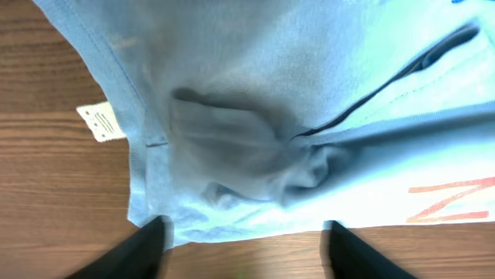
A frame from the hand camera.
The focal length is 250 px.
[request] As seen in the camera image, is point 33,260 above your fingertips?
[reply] Nope.
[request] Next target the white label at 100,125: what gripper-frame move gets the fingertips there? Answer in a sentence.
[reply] Relative to the jaws and in their own frame, the white label at 100,125 is 9.2 centimeters to the left, 1.2 centimeters up and 7.4 centimeters forward.
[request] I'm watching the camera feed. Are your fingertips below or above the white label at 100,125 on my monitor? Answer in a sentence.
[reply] The fingertips appear below the white label at 100,125 in the picture.
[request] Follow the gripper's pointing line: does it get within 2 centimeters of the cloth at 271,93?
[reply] Nope
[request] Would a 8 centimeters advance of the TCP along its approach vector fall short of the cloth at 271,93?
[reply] Nope
